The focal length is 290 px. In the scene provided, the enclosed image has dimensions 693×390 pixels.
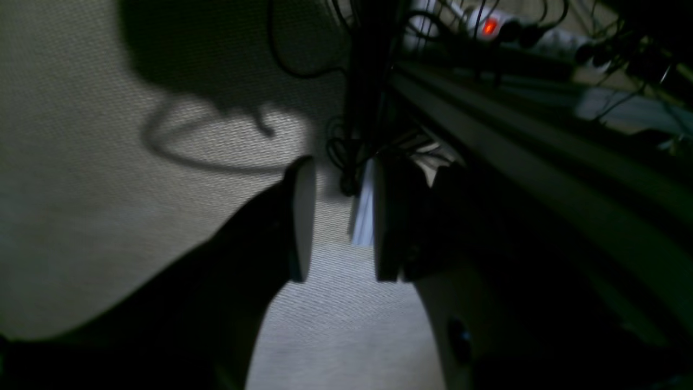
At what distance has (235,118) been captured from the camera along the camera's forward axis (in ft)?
1.641

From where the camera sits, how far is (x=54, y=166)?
1.693 feet

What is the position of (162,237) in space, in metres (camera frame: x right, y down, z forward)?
(-0.393, 0.081, 0.606)

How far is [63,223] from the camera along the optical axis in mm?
575

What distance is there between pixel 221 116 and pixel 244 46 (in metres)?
0.121

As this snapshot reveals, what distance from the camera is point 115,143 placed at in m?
0.506

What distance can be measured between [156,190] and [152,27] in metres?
0.278

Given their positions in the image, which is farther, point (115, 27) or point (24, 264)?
point (24, 264)

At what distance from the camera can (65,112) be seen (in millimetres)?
475

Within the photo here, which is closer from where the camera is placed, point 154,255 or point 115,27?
point 115,27

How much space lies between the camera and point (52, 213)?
22.14 inches

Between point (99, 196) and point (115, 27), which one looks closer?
point (115, 27)

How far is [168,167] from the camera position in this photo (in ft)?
1.751

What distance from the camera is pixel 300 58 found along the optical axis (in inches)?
18.46

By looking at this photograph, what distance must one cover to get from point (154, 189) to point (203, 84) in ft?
0.750

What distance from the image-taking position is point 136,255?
2.046 ft

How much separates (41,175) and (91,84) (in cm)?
21.5

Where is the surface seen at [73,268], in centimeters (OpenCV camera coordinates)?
(-60.6, 15.3, 63.0)

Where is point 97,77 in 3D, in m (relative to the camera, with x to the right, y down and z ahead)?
(-0.398, -0.189, 0.453)

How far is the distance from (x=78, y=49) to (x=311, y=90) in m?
0.350

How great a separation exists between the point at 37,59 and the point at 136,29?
0.166 metres
